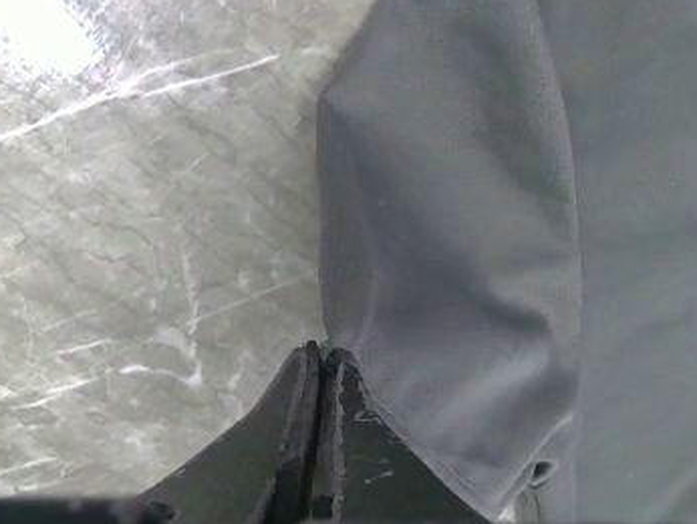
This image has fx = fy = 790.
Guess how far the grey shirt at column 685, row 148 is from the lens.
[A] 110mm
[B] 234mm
B
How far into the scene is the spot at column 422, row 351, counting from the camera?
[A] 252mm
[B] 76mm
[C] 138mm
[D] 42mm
A
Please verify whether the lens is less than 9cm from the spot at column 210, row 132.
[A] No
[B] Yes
A
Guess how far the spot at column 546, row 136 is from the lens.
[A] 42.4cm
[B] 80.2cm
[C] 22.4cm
C
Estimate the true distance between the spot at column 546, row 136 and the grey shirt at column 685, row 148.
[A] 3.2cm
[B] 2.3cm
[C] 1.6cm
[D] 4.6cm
D
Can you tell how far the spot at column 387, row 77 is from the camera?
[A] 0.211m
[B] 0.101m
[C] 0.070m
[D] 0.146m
A
